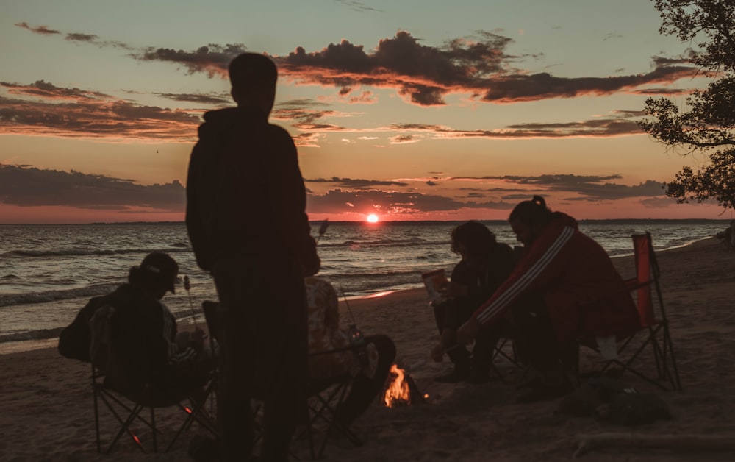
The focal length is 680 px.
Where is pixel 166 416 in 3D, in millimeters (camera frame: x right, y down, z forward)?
(-1693, 1557, 5758)

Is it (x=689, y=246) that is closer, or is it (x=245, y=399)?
(x=245, y=399)

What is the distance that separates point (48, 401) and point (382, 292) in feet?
49.2

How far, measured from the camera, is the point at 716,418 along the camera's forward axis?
13.8 feet

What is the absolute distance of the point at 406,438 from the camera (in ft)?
14.5

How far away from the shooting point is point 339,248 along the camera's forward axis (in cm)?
5794

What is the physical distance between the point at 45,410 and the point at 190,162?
13.8 feet

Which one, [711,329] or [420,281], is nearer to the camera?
[711,329]

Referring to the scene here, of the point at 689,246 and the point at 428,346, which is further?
the point at 689,246

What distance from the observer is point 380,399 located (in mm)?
5492

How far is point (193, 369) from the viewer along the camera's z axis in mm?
4230

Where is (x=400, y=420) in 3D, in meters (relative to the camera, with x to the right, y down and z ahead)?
(0.24, 1.35, 4.89)

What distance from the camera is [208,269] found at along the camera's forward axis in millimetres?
3131

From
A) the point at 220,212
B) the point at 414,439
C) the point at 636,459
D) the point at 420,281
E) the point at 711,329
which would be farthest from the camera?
the point at 420,281

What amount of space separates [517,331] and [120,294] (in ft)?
9.32

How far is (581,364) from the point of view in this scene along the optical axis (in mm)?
6371

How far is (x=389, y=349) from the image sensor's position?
14.5 feet

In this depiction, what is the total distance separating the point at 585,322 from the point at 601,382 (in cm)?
43

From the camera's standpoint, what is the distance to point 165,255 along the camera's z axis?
4.17 m

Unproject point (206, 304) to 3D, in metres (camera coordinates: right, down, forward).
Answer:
(-0.82, 0.37, 3.47)

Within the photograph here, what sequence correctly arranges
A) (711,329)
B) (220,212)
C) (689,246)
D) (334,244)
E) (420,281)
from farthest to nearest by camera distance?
(334,244), (689,246), (420,281), (711,329), (220,212)

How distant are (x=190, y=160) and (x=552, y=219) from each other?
2819mm

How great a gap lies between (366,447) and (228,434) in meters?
1.42
